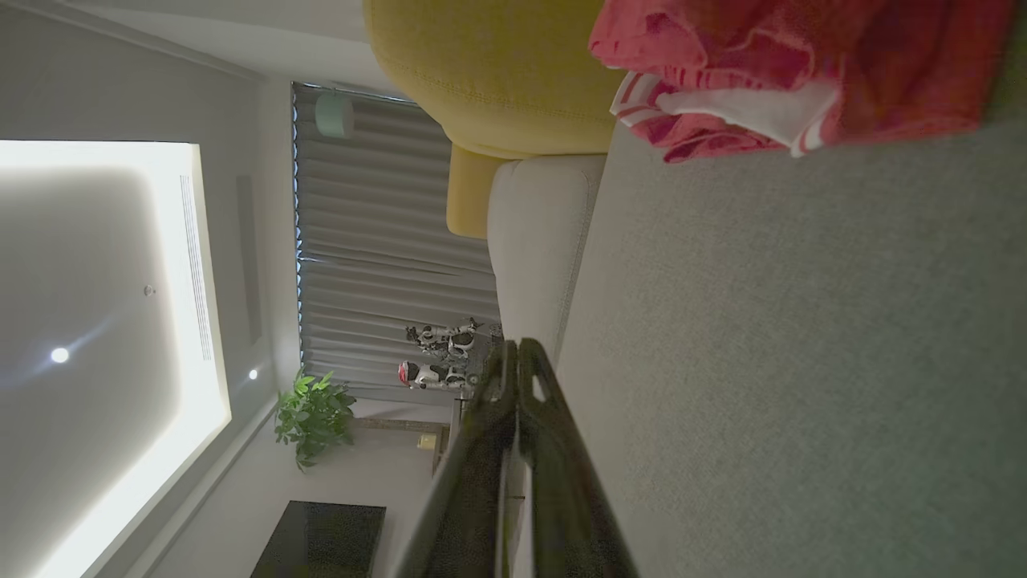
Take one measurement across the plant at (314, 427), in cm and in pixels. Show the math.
Physical size ≈ 73.9 cm
Edges: (312, 465), (317, 381)
Size in the image = √((317 − 312)² + (465 − 381)²) = 84 px
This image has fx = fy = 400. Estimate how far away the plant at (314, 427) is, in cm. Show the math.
Depth = focal length × physical size / size in the image = 400 × 73.9 / 84 = 351.9 cm
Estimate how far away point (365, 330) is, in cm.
413.6
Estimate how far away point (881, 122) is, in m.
0.106
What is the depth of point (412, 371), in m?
4.037
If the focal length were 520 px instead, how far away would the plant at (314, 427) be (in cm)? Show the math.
Depth = focal length × physical size / size in the image = 520 × 73.9 / 84 = 457.5 cm
